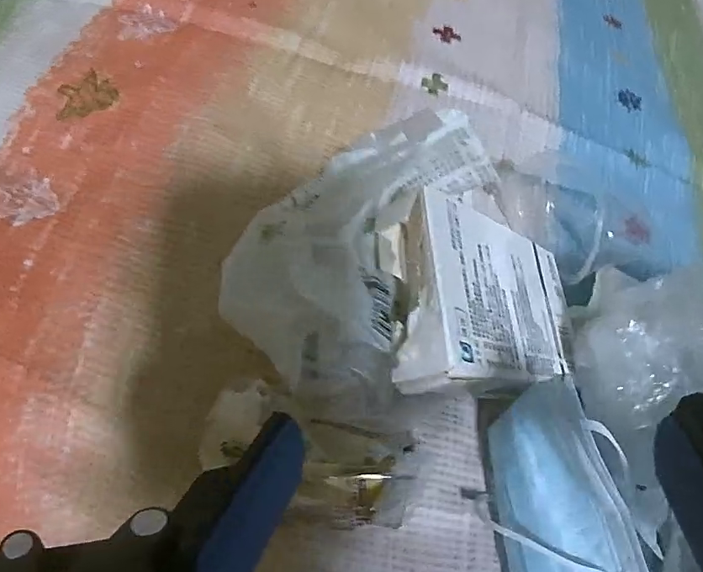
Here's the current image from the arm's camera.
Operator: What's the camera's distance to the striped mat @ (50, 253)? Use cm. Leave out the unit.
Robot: 21.0
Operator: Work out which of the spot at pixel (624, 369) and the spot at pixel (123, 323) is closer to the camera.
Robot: spot at pixel (624, 369)
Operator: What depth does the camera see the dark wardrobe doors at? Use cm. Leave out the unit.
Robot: no dark wardrobe doors in view
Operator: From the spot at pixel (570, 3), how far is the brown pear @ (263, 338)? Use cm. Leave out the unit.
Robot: not visible
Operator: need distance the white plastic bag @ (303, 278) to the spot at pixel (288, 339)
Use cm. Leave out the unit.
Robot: 2.5
